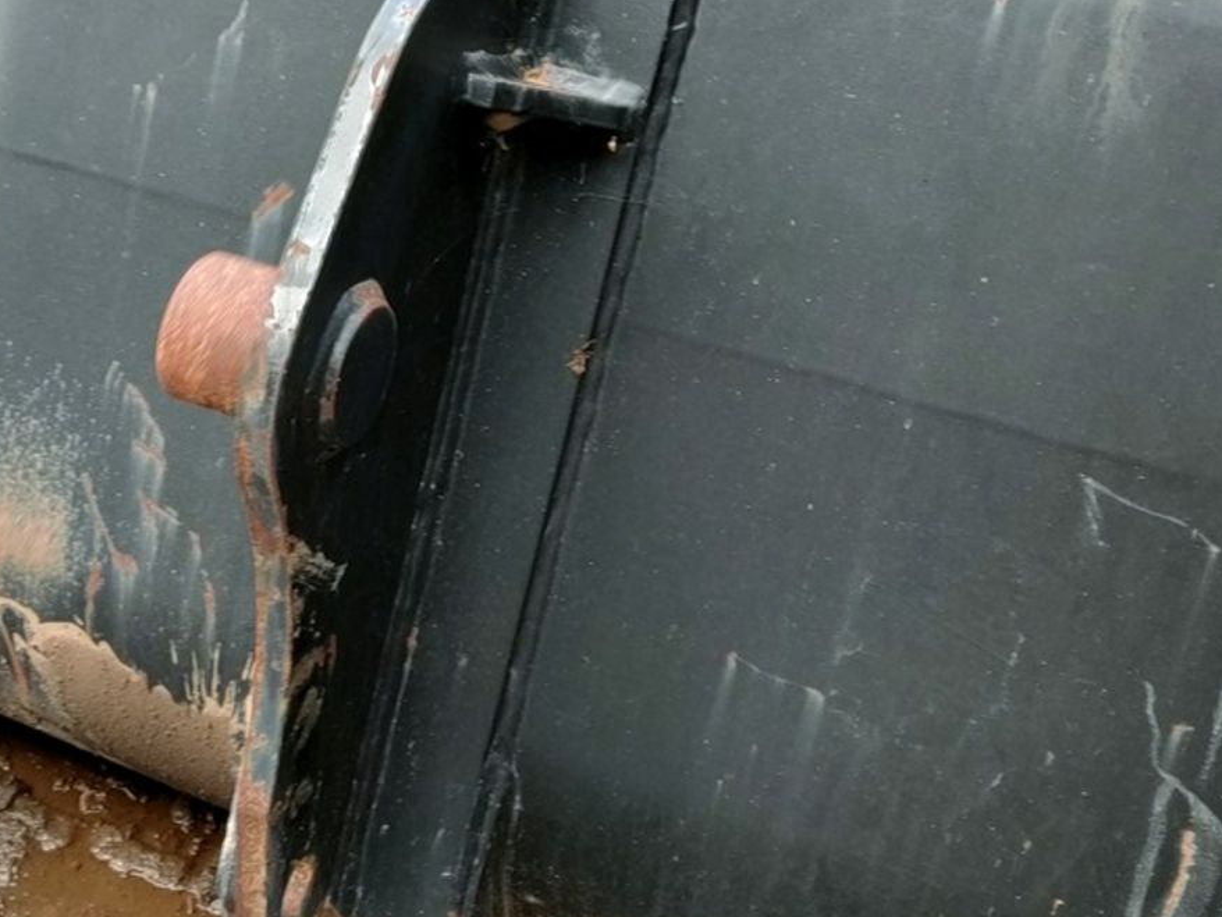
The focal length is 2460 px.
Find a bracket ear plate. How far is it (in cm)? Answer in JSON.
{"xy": [416, 404], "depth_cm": 137.7}
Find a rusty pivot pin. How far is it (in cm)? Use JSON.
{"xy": [238, 345], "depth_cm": 123.2}
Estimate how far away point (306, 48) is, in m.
1.443
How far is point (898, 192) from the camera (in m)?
1.316
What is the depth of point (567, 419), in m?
1.402
